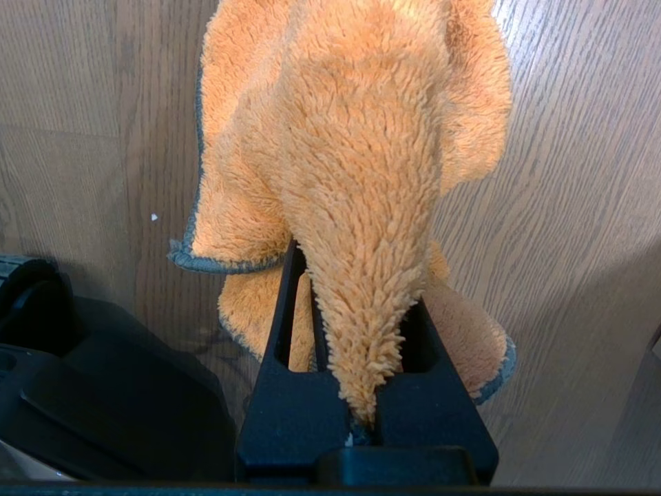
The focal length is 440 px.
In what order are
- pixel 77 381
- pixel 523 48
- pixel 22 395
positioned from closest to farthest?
pixel 22 395
pixel 77 381
pixel 523 48

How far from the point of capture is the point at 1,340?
388mm

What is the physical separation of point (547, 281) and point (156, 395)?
44.3 cm

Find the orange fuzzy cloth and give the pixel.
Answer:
(359, 138)

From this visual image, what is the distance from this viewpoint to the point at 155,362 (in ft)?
1.62

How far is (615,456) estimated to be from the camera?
62.5cm

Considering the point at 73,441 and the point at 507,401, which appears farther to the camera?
the point at 507,401

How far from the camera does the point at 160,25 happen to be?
15.43 inches

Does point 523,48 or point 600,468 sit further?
point 600,468

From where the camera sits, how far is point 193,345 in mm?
545

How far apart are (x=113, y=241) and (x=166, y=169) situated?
11.1cm

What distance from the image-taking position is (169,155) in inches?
17.44

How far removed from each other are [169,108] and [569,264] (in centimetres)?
45.3

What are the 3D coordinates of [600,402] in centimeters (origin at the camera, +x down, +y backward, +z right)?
(19.8, -58.4, 34.6)

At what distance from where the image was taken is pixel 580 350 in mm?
548

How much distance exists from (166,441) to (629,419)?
578 mm

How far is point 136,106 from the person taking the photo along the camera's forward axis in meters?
0.42

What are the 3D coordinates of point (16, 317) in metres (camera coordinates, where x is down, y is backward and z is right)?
(0.068, -0.409, -0.305)
